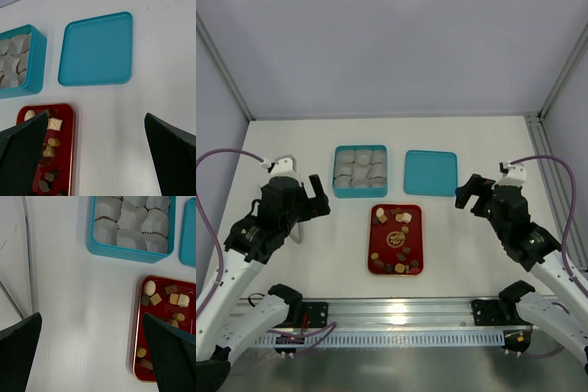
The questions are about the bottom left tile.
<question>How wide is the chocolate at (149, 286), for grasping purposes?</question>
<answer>Somewhere near 2.8 centimetres.</answer>
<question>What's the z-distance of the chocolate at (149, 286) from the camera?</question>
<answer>Approximately 38.0 centimetres.</answer>
